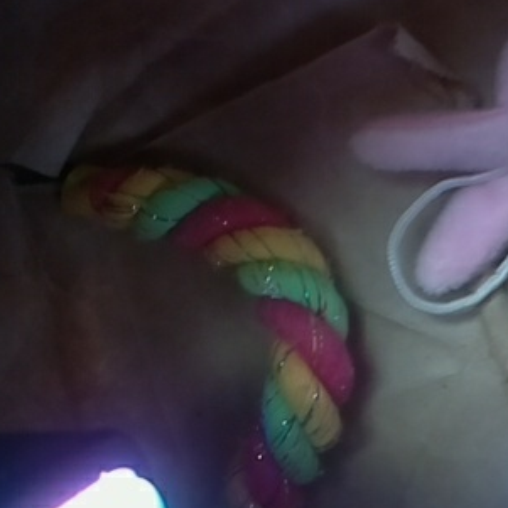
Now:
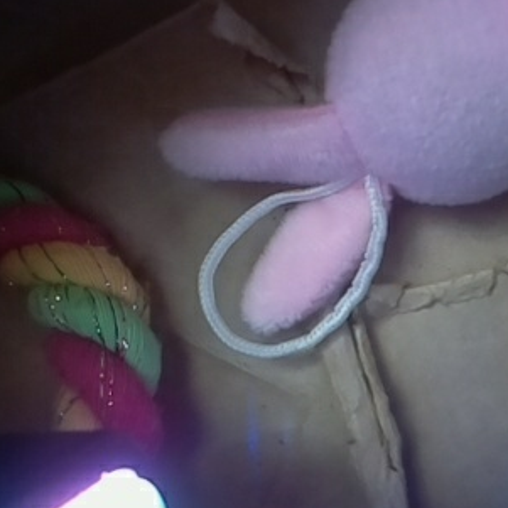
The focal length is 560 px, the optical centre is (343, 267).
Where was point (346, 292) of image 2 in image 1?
[506, 258]
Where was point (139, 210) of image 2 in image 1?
[317, 199]
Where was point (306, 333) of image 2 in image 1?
[471, 293]
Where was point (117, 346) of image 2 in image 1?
[319, 309]
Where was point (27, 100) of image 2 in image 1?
[217, 112]
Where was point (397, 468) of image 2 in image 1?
out of view
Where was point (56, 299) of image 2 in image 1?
[270, 272]
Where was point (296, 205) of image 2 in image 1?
[460, 188]
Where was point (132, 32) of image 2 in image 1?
[304, 51]
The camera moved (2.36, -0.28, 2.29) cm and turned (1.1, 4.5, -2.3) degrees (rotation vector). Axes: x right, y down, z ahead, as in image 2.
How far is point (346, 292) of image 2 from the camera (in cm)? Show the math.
Same point in image 1: (506, 258)
Lens distortion: small
With the camera's turn undone = (506, 258) rotated by (-1.1, -4.5, 2.3) degrees = (459, 274)
Shift in x = 459 − 346 = 113 px
Pixels from centre = 459 − 343 = 116 px
Depth = (focal length × move right − pixels from centre × move ahead) ÷ shift = (560 × 2.36 − 116 × 2.29) ÷ 113 = (1321.6 − 265.64) ÷ 113 = 1055.96 ÷ 113 = 9.3 cm
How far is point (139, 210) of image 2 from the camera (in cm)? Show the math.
Same point in image 1: (317, 199)
Lens distortion: small
With the camera's turn undone = (317, 199) rotated by (-1.1, -4.5, 2.3) degrees = (275, 208)
Shift in x = 275 − 139 = 136 px
Pixels from centre = 275 − 343 = -68 px
Depth = (focal length × move right − pixels from centre × move ahead) ÷ shift = (560 × 2.36 − (-68) × 2.29) ÷ 136 = (1321.6 − (-155.72)) ÷ 136 = 1477.32 ÷ 136 = 10.9 cm
